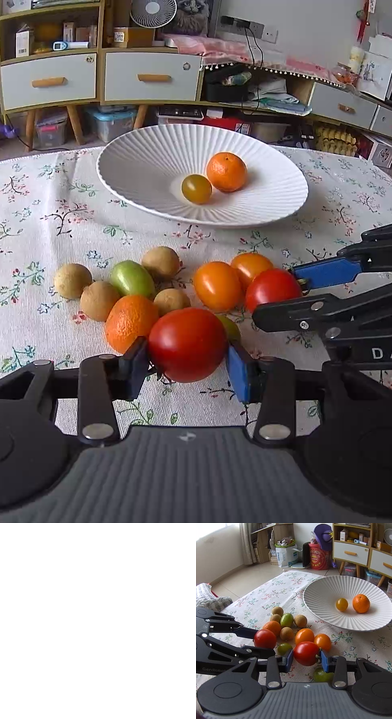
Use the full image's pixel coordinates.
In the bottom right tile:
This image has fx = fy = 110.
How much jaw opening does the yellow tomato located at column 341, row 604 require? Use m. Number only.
0.028
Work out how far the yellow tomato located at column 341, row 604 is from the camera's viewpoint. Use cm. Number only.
23.1
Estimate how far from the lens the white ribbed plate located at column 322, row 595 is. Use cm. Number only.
26.3
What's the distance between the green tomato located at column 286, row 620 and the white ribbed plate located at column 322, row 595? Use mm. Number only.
110
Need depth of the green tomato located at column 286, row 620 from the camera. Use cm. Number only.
21.8
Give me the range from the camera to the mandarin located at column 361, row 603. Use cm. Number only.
21.4
